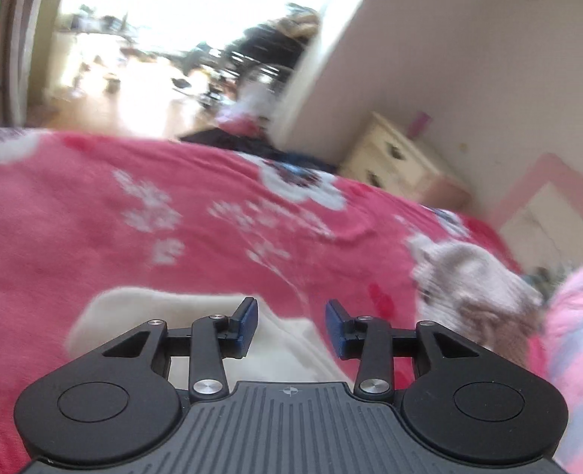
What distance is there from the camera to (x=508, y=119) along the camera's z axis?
1064 mm

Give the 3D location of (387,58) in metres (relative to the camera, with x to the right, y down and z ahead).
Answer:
(0.520, -0.968, 1.240)

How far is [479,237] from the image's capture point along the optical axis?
89.2cm

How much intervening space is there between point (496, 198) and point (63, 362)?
5.349 ft

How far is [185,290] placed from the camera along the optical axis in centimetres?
29.2

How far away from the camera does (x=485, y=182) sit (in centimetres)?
122.7

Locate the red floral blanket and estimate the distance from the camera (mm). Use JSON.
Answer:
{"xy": [177, 216], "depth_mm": 353}

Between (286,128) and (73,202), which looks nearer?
(73,202)

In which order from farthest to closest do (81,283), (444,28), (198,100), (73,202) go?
1. (198,100)
2. (444,28)
3. (73,202)
4. (81,283)

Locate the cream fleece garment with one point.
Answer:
[200,314]

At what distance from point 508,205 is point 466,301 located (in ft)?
3.036

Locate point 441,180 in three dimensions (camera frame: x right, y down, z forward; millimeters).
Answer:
(658, -248, 1097)

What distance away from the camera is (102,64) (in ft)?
5.579

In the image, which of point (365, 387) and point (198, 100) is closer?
point (365, 387)

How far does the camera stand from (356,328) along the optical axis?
0.351ft

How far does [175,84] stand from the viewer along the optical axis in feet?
5.556

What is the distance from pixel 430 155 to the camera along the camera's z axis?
1245 millimetres

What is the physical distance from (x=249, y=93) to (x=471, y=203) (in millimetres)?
1440

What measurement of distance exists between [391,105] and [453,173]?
1.743 ft
